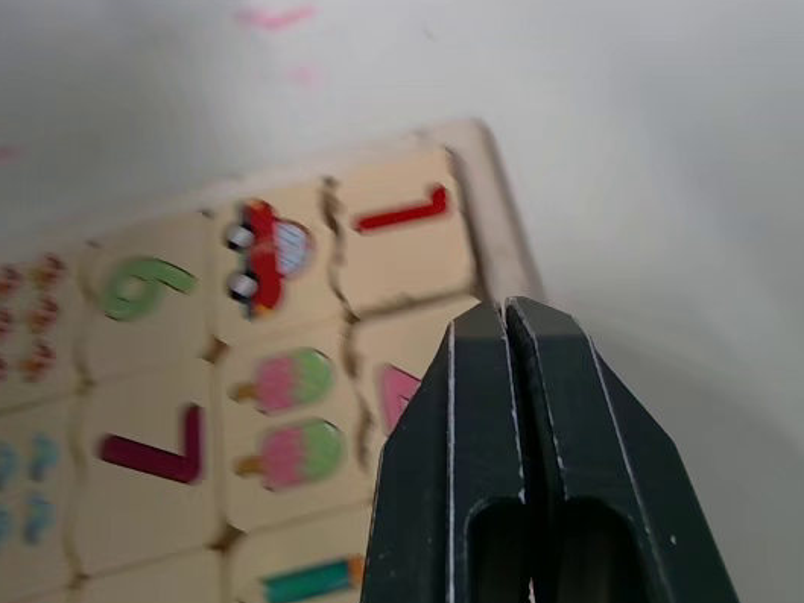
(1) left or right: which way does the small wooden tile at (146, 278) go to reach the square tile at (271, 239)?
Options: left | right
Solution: right
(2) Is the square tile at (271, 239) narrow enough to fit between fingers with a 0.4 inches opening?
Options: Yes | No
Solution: No
